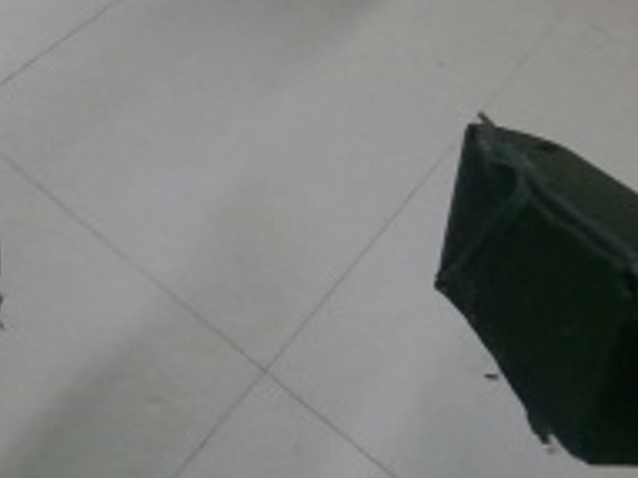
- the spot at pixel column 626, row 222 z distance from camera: 8.7 centimeters
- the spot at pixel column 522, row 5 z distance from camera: 22.2 centimeters
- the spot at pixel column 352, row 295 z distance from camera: 16.1 centimeters
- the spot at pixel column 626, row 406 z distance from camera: 8.7 centimeters
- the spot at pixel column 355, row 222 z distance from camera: 17.1 centimeters
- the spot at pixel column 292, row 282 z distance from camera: 15.9 centimeters
